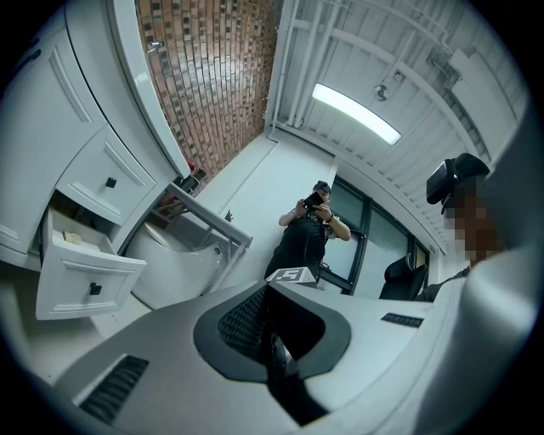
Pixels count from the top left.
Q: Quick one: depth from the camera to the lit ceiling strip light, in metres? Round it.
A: 1.1 m
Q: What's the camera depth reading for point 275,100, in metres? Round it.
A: 1.5 m
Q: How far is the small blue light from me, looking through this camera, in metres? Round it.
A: not visible
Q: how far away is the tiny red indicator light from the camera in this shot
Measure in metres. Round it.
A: not in the image
